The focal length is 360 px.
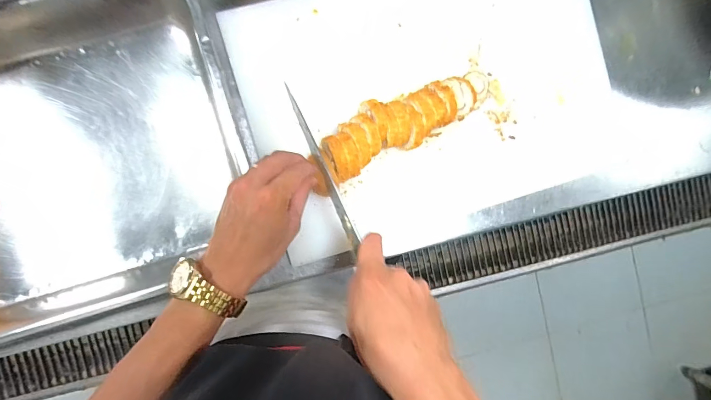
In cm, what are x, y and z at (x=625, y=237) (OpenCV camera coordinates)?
(112.8, 15.6, 152.4)

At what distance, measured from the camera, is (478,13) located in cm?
45.9

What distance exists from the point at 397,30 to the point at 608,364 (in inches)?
66.88

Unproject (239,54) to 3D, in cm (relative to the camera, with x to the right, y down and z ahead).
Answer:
(-13.7, -17.1, 42.9)

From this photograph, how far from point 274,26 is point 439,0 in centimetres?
20.6

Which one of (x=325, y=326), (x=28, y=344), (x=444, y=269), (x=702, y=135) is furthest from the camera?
(x=444, y=269)

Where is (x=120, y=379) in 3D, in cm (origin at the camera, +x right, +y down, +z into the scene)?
(-19.1, 14.6, 29.7)

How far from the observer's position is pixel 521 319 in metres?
1.467

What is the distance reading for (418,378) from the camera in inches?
11.11

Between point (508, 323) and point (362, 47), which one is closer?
point (362, 47)

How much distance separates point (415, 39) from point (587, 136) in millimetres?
266

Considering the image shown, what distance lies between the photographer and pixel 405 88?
1.490 ft

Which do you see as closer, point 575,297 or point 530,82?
point 530,82

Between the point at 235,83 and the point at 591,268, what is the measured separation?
156.0cm

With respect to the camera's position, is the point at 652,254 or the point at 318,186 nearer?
the point at 318,186

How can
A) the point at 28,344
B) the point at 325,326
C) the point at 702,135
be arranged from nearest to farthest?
the point at 325,326
the point at 28,344
the point at 702,135

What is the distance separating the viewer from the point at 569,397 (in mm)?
1486

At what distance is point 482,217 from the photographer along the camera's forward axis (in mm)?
480

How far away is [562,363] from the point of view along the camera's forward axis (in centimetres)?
146.9

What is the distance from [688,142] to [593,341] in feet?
4.161

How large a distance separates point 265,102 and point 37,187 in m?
0.306

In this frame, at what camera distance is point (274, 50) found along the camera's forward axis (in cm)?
43.5

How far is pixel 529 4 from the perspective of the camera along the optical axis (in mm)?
460
